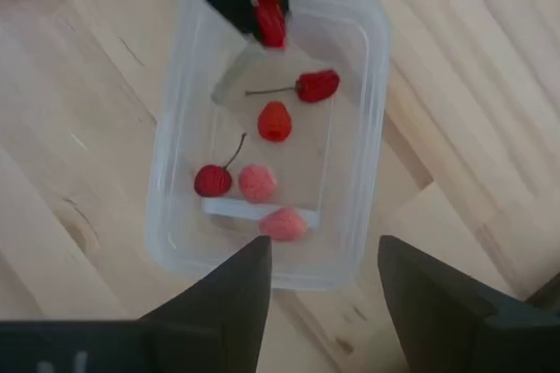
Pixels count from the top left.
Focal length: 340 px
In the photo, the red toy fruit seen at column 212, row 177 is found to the left of the gripper.
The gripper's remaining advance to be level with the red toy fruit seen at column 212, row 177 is 12 centimeters.
